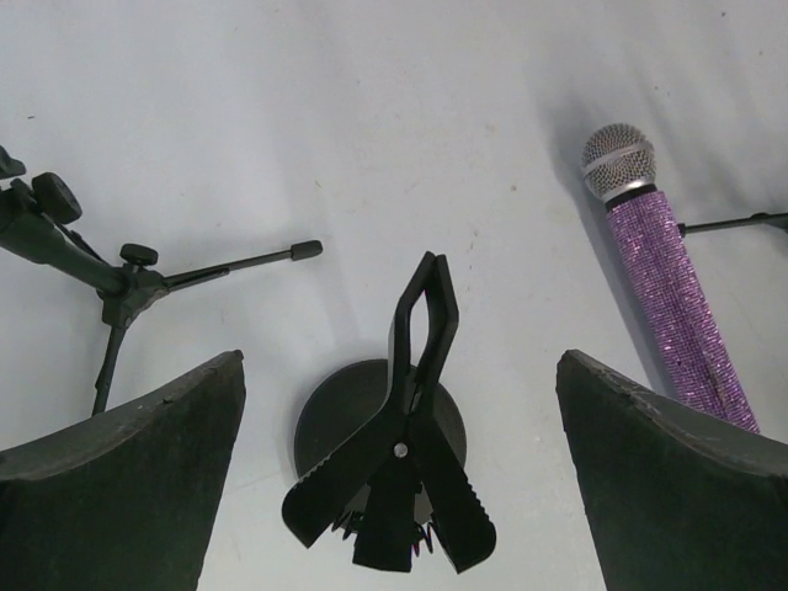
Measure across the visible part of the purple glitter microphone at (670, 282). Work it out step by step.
Physical size ≈ 3.8 cm
Edges: (637, 296), (694, 274)
Size in the image = √((694 - 637)² + (296 - 274)²) = 61 px
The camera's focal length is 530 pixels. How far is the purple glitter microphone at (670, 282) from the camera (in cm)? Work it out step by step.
Distance from the camera = focal length × physical size / size in the image = 530 × 3.8 / 61 = 33.0 cm
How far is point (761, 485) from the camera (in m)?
0.064
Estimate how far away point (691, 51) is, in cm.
43.8
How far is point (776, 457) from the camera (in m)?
0.073
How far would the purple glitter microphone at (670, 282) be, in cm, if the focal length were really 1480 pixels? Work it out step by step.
Distance from the camera = focal length × physical size / size in the image = 1480 × 3.8 / 61 = 92.2 cm
